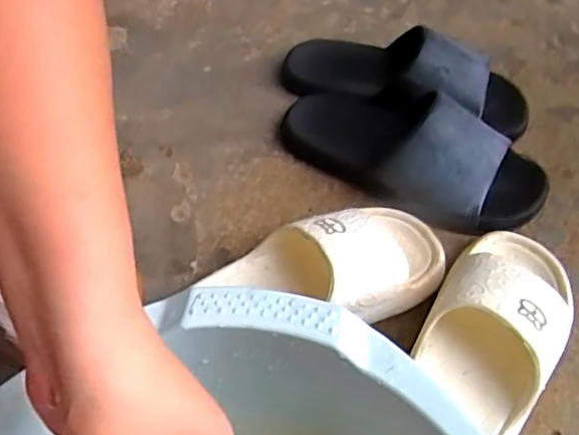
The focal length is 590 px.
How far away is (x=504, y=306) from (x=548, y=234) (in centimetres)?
15.3

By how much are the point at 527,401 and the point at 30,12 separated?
0.397 meters

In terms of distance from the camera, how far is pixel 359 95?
632 millimetres

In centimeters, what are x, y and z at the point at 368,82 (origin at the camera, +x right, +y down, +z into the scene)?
(8.6, -14.6, 64.2)

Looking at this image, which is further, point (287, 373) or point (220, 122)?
point (220, 122)

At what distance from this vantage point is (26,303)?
0.241 m

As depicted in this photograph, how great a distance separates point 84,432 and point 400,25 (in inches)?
25.11

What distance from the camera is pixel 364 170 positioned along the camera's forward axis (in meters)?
0.556

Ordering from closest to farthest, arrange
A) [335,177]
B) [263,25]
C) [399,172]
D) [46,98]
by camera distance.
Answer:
[46,98]
[399,172]
[335,177]
[263,25]

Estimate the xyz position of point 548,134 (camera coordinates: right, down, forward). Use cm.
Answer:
(26.9, -8.7, 61.0)

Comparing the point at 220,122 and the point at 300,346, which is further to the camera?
the point at 220,122

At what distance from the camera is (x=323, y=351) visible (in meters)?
0.336

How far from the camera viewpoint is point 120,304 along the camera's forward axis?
0.775 ft

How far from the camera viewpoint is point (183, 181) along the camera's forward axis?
609mm

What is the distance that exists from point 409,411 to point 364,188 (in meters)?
0.289

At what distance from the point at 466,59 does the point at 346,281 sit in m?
0.277

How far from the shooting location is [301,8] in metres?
0.758

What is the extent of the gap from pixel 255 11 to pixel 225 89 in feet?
0.463

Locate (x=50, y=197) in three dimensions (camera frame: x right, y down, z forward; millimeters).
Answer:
(-94, -8, 234)

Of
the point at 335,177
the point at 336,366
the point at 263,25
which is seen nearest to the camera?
the point at 336,366

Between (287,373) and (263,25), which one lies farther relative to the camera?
(263,25)

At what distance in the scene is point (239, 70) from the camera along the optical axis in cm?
70.1

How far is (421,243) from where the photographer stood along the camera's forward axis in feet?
1.737
